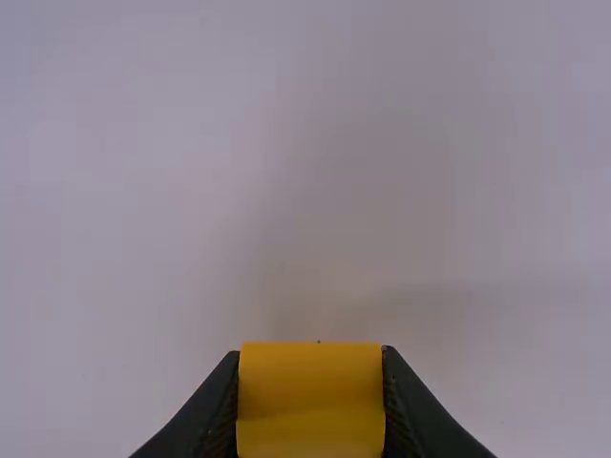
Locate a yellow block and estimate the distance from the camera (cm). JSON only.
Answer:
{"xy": [311, 395], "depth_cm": 8.0}

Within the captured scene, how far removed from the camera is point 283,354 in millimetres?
83

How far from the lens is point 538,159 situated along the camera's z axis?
107 millimetres

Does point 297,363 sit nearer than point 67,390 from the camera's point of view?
Yes

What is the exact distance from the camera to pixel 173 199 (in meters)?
0.114

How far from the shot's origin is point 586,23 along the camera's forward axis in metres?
0.098

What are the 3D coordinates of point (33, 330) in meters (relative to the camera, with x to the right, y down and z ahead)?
(-0.093, 0.033, 0.127)

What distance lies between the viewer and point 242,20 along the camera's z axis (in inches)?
3.95

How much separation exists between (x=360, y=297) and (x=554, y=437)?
0.289 feet

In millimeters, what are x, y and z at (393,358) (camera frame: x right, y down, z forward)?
(20, 28, 84)

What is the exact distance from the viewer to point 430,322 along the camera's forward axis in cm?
12.1

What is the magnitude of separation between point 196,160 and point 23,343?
0.297ft

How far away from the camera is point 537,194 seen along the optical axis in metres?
0.110

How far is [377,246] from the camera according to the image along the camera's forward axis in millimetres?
115

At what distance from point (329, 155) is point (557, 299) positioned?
3.36 inches

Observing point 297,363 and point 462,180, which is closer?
point 297,363

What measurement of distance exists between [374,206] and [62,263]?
10.1 cm

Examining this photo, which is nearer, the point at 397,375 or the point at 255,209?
the point at 397,375
